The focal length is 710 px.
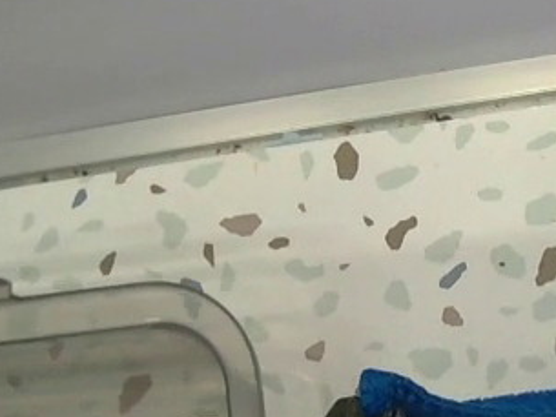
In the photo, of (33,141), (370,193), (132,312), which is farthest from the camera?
(33,141)

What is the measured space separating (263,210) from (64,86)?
13.3cm

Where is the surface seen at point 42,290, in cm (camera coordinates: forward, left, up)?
(38.9, 11.9, -4.4)

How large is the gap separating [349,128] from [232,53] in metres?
0.073

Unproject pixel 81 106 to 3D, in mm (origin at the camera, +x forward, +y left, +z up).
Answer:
(420, 104, 54)

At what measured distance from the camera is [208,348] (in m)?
0.260

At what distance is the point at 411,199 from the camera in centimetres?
34.8

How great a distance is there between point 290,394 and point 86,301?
0.359 feet

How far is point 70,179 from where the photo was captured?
40.8cm

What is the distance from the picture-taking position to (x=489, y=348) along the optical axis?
12.33 inches

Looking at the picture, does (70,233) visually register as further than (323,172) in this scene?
Yes

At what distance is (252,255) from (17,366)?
13.2 cm

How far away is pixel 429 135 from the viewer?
0.357m

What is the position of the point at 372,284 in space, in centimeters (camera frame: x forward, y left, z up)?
(33.9, -4.5, -3.7)

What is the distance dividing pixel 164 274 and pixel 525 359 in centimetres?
18.4

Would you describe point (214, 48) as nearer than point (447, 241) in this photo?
No

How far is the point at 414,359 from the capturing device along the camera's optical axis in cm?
32.2

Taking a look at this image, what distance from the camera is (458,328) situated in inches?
12.62

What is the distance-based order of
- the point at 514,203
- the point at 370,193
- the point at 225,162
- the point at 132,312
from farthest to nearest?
the point at 225,162 > the point at 370,193 > the point at 514,203 > the point at 132,312

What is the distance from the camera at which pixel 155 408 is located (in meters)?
0.350

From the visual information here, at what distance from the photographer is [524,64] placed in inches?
14.06

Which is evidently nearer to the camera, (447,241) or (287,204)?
(447,241)

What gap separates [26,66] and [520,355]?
0.300 metres
